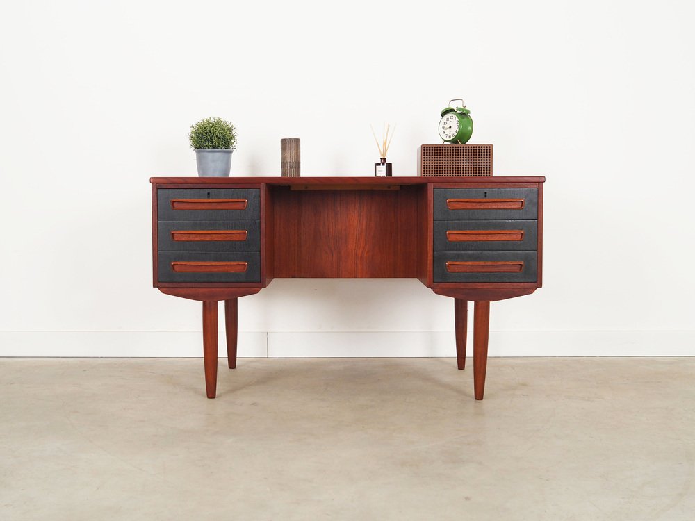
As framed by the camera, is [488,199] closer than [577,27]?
Yes

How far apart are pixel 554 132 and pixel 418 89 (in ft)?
2.16

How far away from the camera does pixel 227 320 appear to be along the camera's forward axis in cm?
254

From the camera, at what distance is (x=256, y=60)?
271 centimetres

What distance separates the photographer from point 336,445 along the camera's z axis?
1722mm

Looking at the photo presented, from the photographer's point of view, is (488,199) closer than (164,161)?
Yes

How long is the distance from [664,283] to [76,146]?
2.81m

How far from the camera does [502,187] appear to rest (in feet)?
6.73

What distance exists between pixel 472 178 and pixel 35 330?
2.12 meters

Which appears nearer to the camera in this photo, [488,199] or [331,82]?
[488,199]

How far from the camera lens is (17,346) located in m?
2.76

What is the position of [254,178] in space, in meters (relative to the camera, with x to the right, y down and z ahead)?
(-0.32, -0.29, 2.06)

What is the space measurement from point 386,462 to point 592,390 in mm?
1063

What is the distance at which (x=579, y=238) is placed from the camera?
2.77m

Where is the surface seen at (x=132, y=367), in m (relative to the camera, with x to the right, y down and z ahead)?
(-0.94, 0.47, 2.59)

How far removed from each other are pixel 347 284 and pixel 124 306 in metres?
1.05

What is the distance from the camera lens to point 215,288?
6.85 ft

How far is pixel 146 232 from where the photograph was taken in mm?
2760

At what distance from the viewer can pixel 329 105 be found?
8.90 ft

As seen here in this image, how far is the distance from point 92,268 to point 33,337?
417 millimetres

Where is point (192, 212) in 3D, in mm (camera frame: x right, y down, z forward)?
(-540, -169, 2074)
